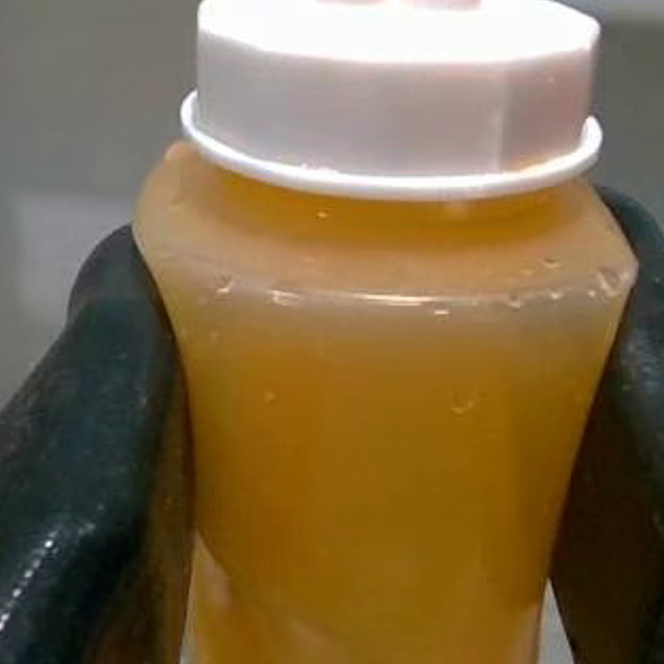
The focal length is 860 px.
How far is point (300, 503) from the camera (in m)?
0.068
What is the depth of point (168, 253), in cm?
6.8
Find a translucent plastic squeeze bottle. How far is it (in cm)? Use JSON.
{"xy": [391, 268], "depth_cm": 6.1}
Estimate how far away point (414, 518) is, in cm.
6.6
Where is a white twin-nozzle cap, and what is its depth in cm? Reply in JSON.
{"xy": [433, 83], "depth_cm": 6.0}
